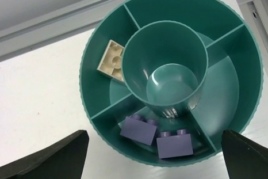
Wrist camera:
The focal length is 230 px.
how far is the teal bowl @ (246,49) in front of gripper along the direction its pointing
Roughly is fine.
8 cm ahead.

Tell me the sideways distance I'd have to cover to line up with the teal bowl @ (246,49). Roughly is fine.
8 cm right or so.

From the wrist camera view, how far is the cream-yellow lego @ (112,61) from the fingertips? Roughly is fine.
My estimate: 10 cm.

